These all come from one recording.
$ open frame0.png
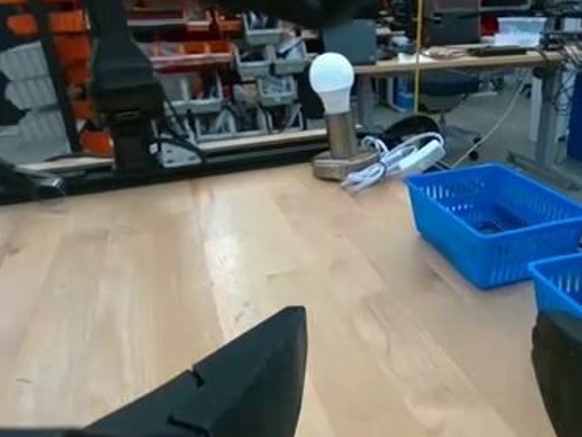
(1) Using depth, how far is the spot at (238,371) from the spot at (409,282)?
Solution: 37.4 cm
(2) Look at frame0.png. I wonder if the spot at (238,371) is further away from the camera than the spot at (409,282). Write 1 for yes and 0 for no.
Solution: 0
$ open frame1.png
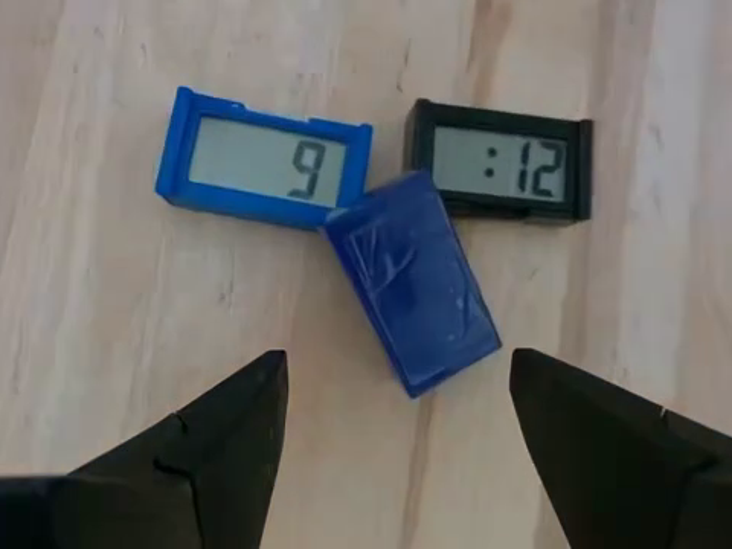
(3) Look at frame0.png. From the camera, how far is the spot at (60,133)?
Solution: 262.5 cm
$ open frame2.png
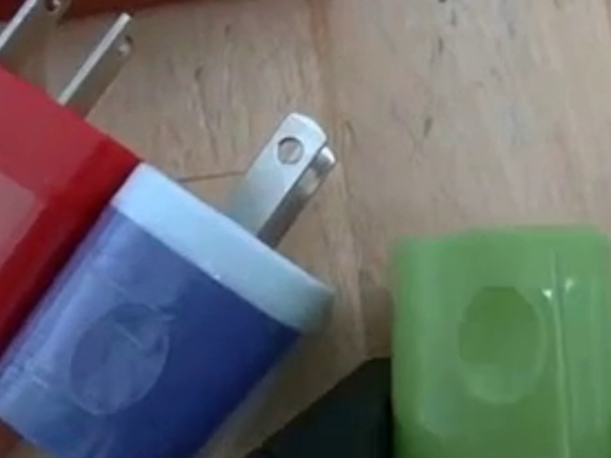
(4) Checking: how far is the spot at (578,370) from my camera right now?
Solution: 7.8 cm
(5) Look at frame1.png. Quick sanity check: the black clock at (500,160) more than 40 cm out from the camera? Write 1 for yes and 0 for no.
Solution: 0
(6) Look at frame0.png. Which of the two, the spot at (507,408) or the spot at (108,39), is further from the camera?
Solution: The spot at (108,39)
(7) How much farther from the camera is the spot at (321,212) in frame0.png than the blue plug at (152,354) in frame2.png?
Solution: 50.5 cm
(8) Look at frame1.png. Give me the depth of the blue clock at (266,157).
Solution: 15.7 cm
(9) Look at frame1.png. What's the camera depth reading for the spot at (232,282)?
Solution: 16.9 cm
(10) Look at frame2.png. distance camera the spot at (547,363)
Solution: 7.8 cm
